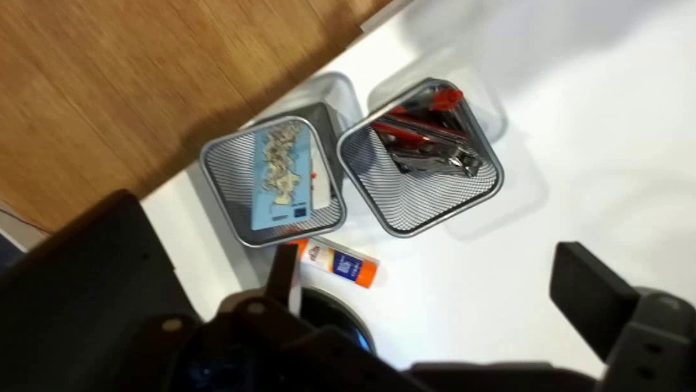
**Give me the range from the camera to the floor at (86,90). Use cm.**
126.9 centimeters, roughly.

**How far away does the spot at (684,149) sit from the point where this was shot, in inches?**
Somewhere near 16.3 inches.

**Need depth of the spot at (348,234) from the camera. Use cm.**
I'd say 48.9 centimeters.

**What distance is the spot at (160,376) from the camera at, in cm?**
Around 9.0 centimeters.

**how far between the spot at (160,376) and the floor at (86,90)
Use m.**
I'd say 1.397 meters.

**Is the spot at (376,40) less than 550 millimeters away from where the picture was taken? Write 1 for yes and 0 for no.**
1

